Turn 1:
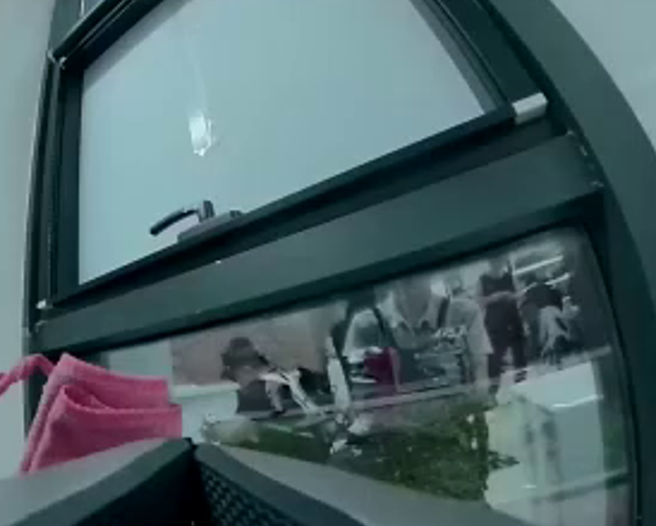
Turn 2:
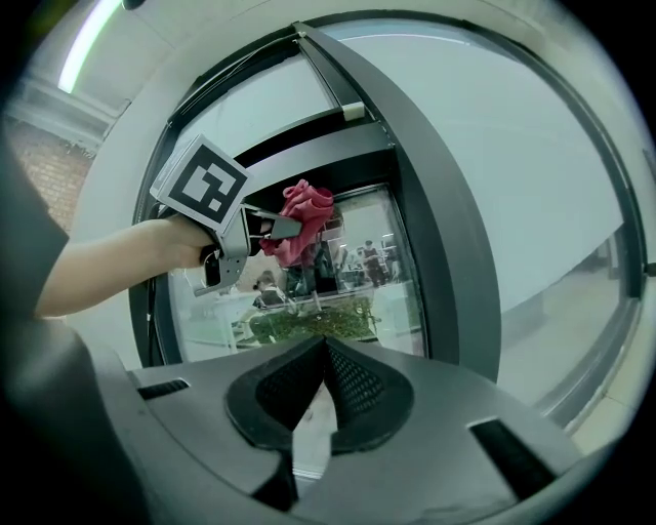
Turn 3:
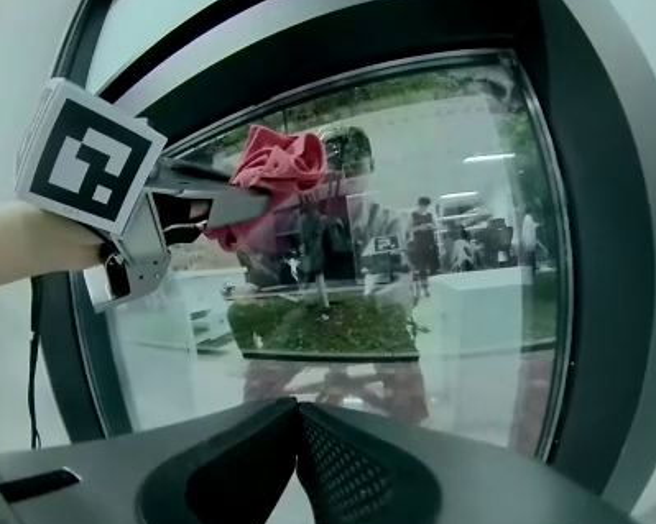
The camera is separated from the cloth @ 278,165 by 189 millimetres.
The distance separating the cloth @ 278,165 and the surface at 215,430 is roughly 183 millimetres.
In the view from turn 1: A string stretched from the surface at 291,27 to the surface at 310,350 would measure 522 millimetres.
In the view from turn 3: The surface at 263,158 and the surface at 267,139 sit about 21 millimetres from each other.
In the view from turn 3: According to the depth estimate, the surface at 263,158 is 196 millimetres from the camera.
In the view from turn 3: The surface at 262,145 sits 203 millimetres from the camera.
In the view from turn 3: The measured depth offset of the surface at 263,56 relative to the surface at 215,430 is 132 millimetres.
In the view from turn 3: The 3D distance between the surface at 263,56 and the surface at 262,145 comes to 94 millimetres.
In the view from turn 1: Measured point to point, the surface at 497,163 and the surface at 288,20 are 438 millimetres apart.
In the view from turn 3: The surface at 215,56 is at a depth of 186 millimetres.
